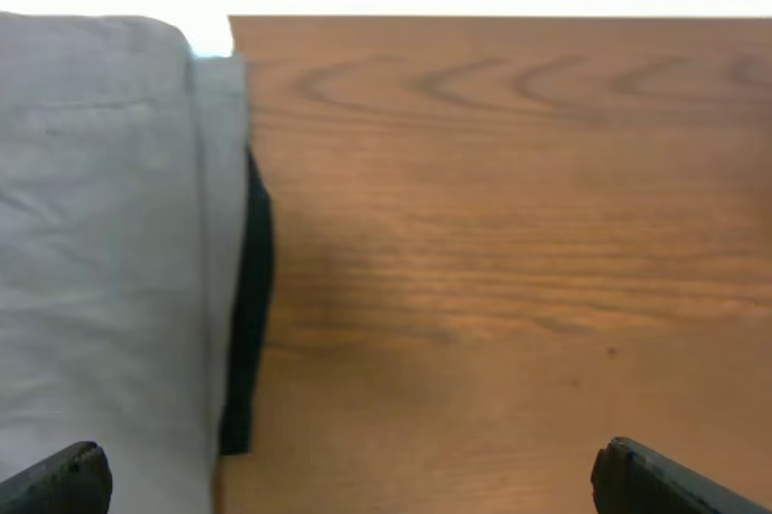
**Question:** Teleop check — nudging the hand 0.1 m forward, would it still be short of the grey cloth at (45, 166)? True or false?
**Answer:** True.

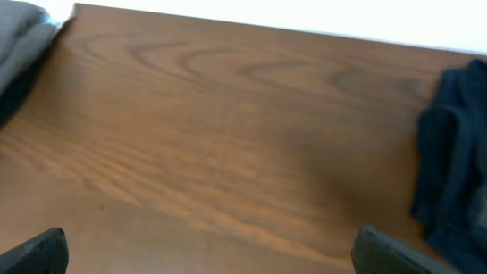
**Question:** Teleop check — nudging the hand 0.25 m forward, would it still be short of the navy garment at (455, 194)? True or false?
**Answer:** False.

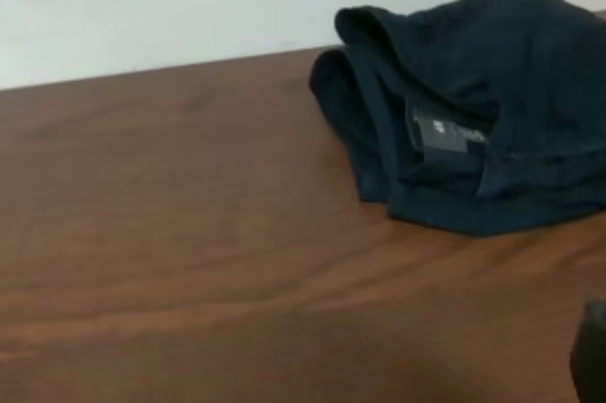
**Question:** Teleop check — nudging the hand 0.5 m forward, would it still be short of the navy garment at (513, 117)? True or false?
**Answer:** False.

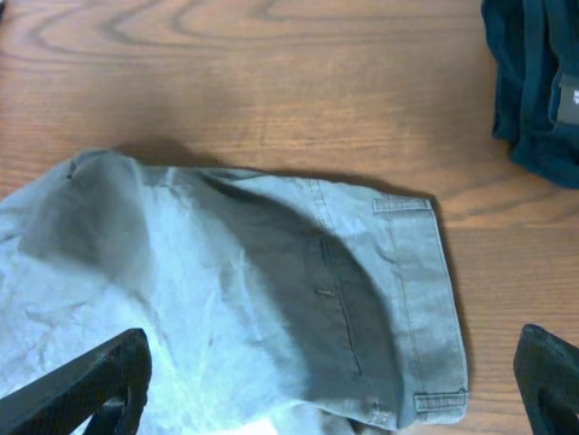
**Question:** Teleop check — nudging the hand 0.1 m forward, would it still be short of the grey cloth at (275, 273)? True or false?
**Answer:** True.

